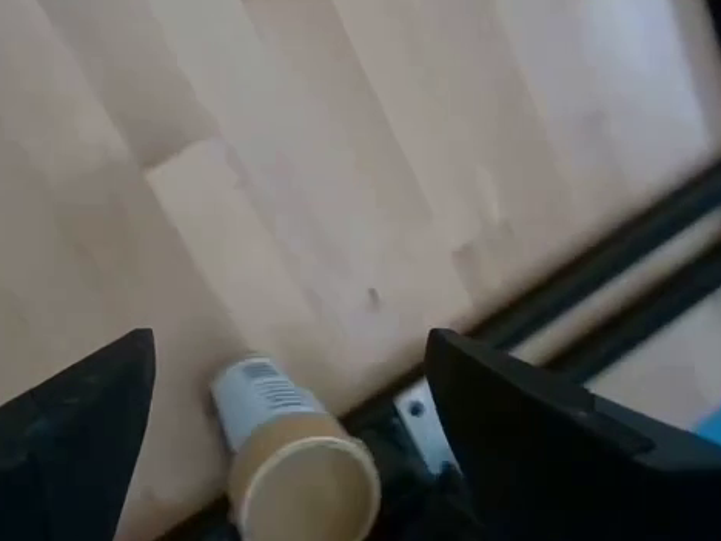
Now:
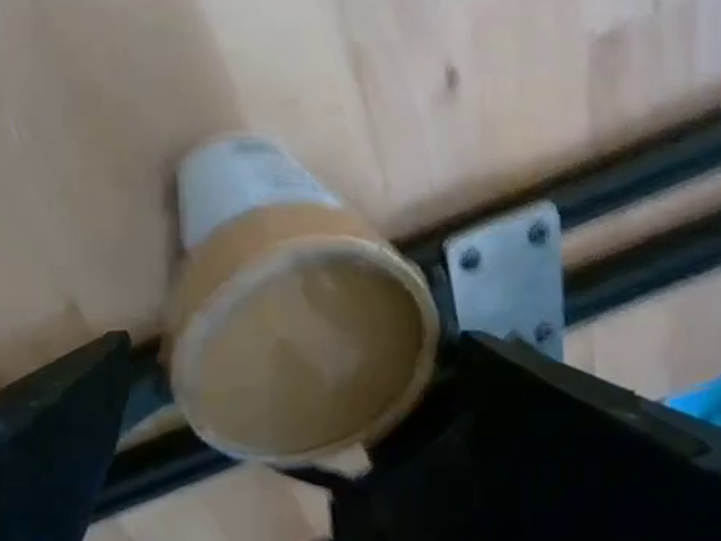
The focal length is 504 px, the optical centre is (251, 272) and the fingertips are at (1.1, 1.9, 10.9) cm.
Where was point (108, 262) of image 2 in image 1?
[171, 454]
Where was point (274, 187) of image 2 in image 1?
[277, 404]
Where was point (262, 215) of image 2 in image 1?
[274, 427]
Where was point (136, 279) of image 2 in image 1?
[191, 462]
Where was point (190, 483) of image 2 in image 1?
out of view
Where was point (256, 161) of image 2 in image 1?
[262, 385]
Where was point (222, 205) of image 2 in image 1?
[248, 418]
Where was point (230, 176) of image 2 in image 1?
[248, 397]
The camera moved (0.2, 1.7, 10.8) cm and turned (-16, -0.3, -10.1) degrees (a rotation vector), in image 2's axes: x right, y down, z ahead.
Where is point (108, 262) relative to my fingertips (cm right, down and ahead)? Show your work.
Same point in image 1: (171, 454)
Lens distortion: small
With the camera's turn undone = (171, 454) rotated by (16, 0.3, 10.1) degrees = (161, 291)
Disparity in x = 161 - 108 = 53 px
Pixels from centre = 161 - 251 = -90 px
Depth = (focal length × move right - pixels from centre × move ahead) / disparity = (504 × 0.2 - (-90) × 10.8) / 53 = (100.8 - (-972)) / 53 = 1072.8 / 53 = 20.2 cm
Right of the camera = (x - centre x) × depth / focal length = (108 - 251) × 20.2 / 504 = -5.7 cm
Down from the camera = (y - centre y) × depth / focal length = (262 - 272) × 20.2 / 504 = -0.4 cm
From the fingertips = (right, down, depth) - fingertips = (-5.7, -0.4, 20.2) - (1.1, 1.9, 10.9) = (-6.8, -2.3, 9.3) cm
Between the fingers? no
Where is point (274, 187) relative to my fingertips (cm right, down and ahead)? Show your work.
Same point in image 1: (277, 404)
Lens distortion: small
With the camera's turn undone = (277, 404) rotated by (16, 0.3, 10.1) degrees = (268, 264)
Disparity in y = 264 - 187 = 77 px
Pixels from centre = 264 - 272 = -8 px
Depth = (focal length × move down - pixels from centre × move ahead) / disparity = (504 × 1.7 - (-8) × 10.8) / 77 = (856.8 - (-86.4)) / 77 = 943.2 / 77 = 12.2 cm
Right of the camera = (x - centre x) × depth / focal length = (274 - 251) × 12.2 / 504 = 0.6 cm
Down from the camera = (y - centre y) × depth / focal length = (187 - 272) × 12.2 / 504 = -2.1 cm
From the fingertips = (right, down, depth) - fingertips = (0.6, -2.1, 12.2) - (1.1, 1.9, 10.9) = (-0.5, -4.0, 1.3) cm
Between the fingers? no
